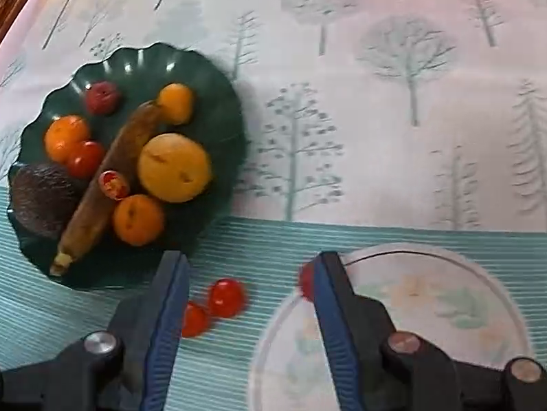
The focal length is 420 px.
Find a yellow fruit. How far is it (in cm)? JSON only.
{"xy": [173, 165], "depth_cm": 30.1}
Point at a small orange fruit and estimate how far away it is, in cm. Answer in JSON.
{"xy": [139, 215], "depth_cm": 30.5}
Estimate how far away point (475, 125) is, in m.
0.313
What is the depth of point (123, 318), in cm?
9.0
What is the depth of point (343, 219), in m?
0.305
